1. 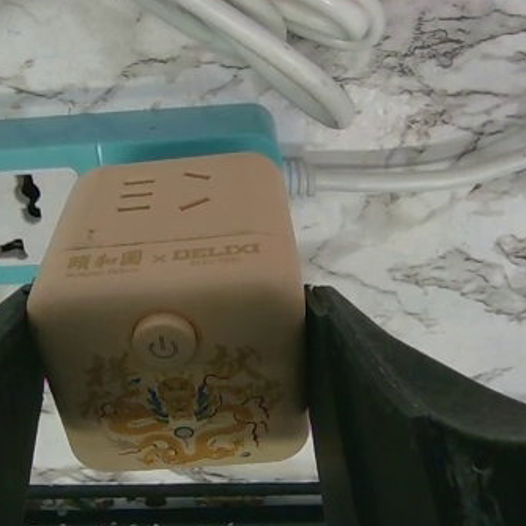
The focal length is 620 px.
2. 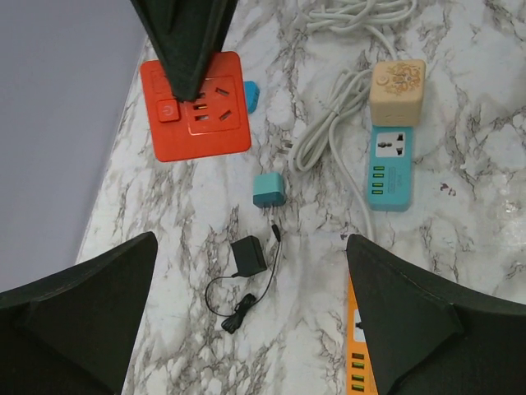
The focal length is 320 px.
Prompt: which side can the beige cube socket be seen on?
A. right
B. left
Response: A

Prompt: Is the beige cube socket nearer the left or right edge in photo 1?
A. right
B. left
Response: B

